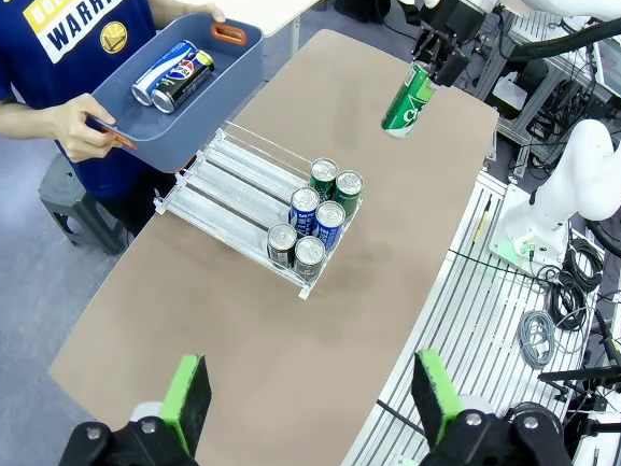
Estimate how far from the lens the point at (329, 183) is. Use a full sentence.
The camera's distance to the point at (329, 183) comes out to 703 millimeters.
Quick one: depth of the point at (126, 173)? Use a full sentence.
Measured from the camera, the point at (126, 173) is 851 millimeters away.
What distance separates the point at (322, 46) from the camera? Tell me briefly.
The point at (322, 46) sits 1048 millimeters from the camera.
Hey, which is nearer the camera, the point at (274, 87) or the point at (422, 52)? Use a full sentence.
The nearer to the camera, of the point at (274, 87) and the point at (422, 52), is the point at (422, 52).
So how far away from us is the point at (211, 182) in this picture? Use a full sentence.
From the viewpoint of this photo, the point at (211, 182) is 836 millimeters away.
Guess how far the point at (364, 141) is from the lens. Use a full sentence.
The camera's distance to the point at (364, 141) comes out to 915 millimeters.
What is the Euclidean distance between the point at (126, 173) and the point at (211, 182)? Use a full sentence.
The actual distance between the point at (126, 173) and the point at (211, 182) is close to 224 millimeters.
